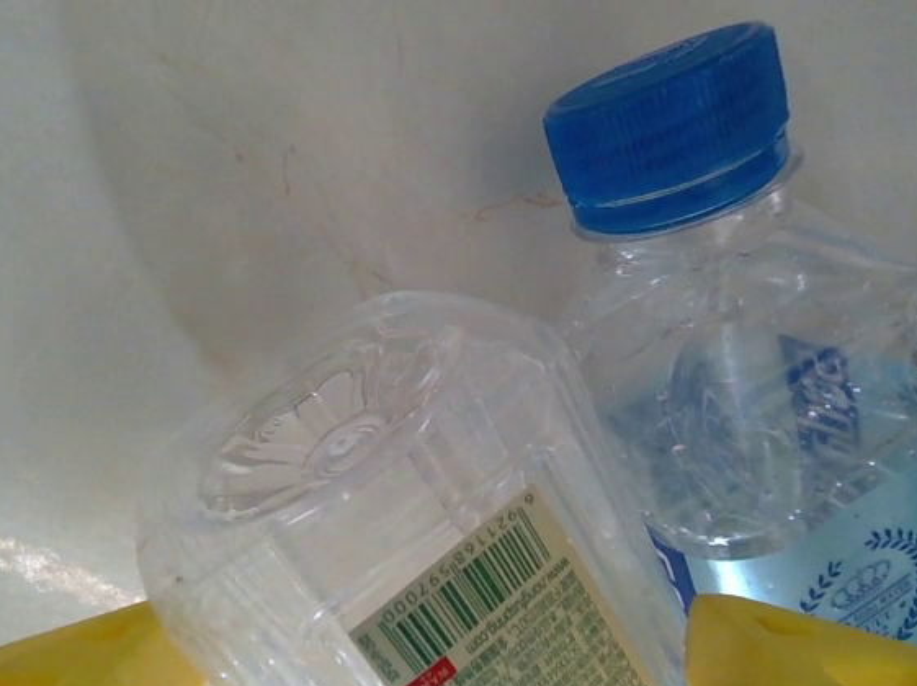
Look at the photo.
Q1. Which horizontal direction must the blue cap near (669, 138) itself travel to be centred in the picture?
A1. left

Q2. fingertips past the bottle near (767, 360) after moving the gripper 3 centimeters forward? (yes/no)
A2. Yes

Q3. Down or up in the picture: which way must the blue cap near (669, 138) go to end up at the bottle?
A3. down

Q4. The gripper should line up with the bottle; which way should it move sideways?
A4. right

